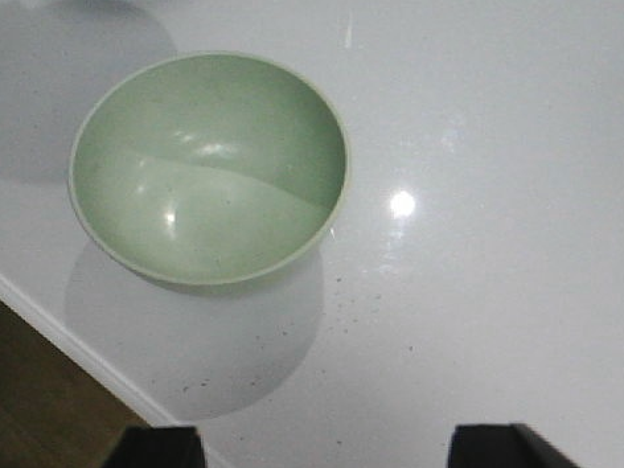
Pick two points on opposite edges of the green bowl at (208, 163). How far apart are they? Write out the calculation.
Physical size ≈ 12.9 cm
Opposite edges: (70, 169), (345, 169)
Size in the image = 345 − 70 = 275 px
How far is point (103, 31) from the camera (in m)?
0.43
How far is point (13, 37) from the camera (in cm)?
42.2
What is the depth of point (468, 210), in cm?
37.9
